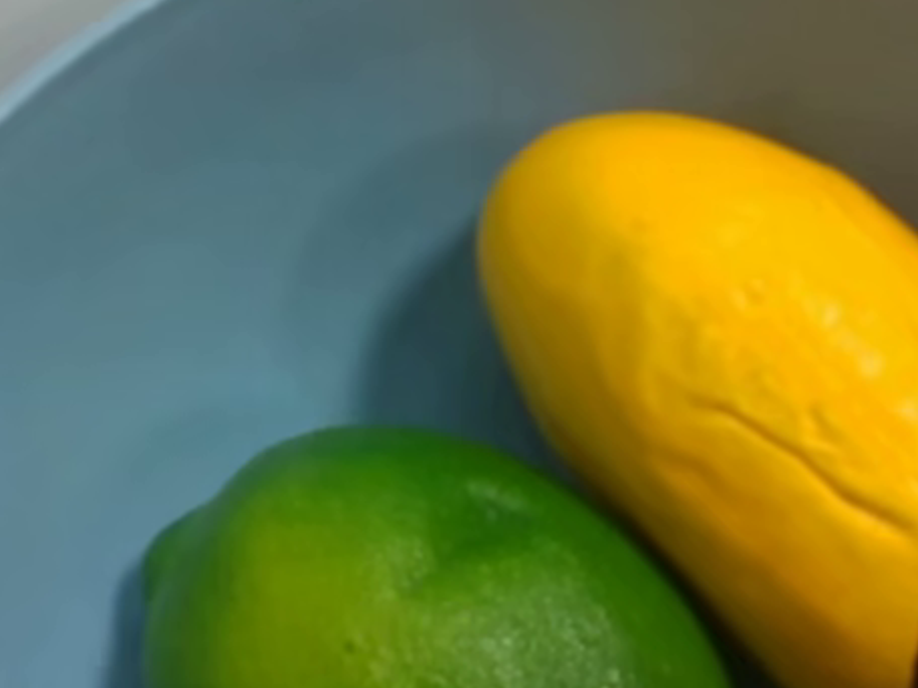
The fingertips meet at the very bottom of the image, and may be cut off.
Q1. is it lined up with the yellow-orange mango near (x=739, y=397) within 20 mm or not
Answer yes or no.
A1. no

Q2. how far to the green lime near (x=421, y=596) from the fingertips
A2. roughly 27 mm

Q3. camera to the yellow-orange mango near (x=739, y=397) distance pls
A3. Around 154 mm.

